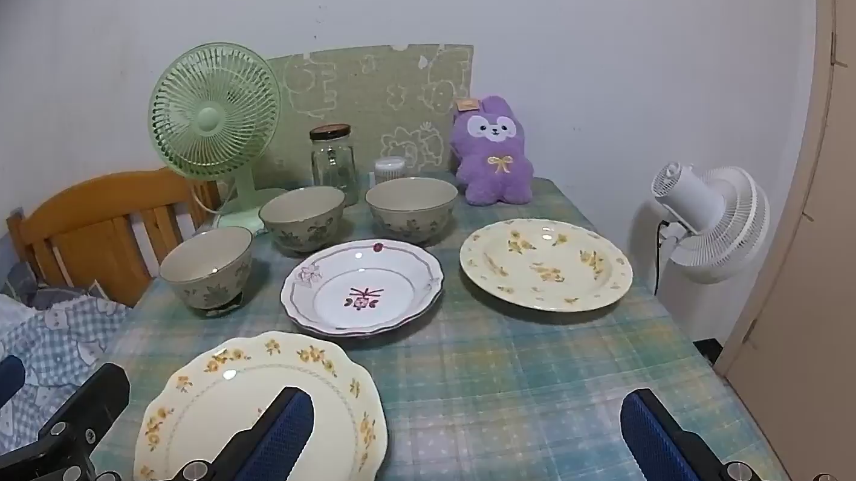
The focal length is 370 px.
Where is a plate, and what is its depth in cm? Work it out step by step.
Position in the image: (540, 264)
Opposite edges: (461, 248), (631, 282)
Size in pixels = √((631 − 461)² + (282 − 248)²) = 173 px
Physical size ≈ 20.4 cm
Distance from the camera = focal length × physical size / size in pixels = 370 × 20.4 / 173 = 43.6 cm
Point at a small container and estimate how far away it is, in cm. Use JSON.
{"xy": [332, 153], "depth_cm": 55.7}
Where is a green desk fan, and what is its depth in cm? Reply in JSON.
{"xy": [214, 103], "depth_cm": 38.3}
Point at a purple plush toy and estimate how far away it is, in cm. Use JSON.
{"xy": [493, 171], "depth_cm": 61.2}
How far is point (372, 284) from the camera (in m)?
0.423
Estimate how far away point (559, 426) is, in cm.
27.9
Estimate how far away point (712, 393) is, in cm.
29.7
